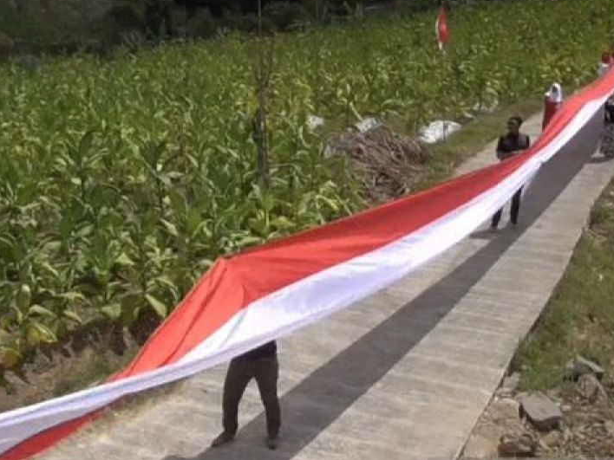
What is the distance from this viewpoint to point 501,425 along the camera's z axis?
23.0 feet

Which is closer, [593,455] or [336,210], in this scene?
[593,455]

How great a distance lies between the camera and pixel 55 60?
25345mm

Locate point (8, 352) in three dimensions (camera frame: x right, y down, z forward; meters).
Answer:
(-2.21, 0.91, 7.36)

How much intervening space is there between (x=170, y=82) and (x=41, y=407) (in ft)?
43.9

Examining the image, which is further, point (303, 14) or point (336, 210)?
point (303, 14)

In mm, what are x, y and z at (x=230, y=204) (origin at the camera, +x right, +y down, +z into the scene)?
(-763, -250, 9897)

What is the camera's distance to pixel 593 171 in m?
14.1

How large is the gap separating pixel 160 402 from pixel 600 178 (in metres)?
8.49

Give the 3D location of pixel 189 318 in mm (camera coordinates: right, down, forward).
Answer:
(-725, 545, 6151)

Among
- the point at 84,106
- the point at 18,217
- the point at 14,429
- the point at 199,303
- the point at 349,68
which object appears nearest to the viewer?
the point at 14,429

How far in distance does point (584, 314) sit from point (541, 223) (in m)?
2.72

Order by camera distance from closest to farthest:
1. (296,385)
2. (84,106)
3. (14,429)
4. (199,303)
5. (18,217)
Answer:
(14,429), (199,303), (296,385), (18,217), (84,106)

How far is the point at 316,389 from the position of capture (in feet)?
24.4

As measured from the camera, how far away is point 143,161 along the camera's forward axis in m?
11.2

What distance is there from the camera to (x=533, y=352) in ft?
26.8

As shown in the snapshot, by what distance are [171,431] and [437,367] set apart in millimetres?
2210

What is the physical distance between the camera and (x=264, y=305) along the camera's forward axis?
6456mm

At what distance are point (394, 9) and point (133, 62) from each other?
75.8ft

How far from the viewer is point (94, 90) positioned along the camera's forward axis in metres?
16.6

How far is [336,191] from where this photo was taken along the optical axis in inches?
450

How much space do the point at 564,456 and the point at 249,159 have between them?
593cm

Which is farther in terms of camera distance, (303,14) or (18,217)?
(303,14)
